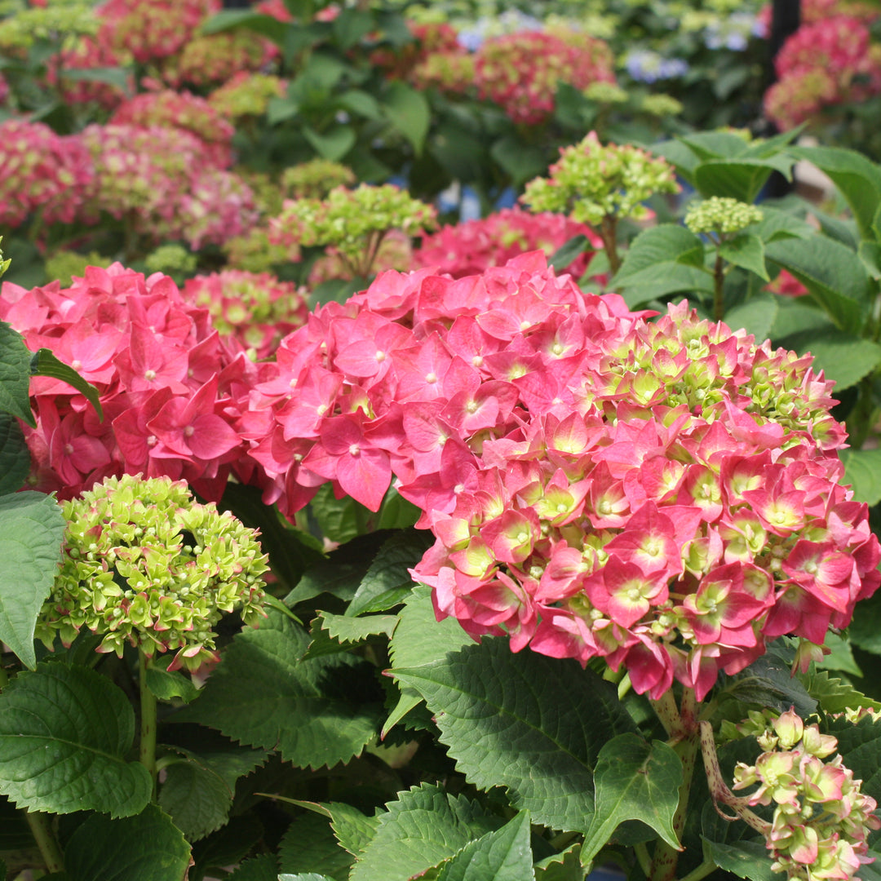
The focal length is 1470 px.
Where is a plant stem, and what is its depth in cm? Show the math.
Location: (146, 719)
Opposite edges: (139, 648), (153, 793)
Apparent span = sqrt((153 - 139)^2 + (793 - 648)^2) = 146 px
Real span ≈ 5.4 cm
Depth = focal length * real span / apparent span = 1470 * 5.4 / 146 = 54.4 cm
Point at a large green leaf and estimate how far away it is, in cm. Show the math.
Location: (522, 726)
Opposite edges: (396, 670), (593, 777)
Apparent span = sqrt((593 - 396)^2 + (777 - 670)^2) = 224 px
Real span ≈ 7.8 cm
Depth = focal length * real span / apparent span = 1470 * 7.8 / 224 = 51.2 cm
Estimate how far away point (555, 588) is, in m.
0.452
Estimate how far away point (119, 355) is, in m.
0.576
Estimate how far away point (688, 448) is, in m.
0.478
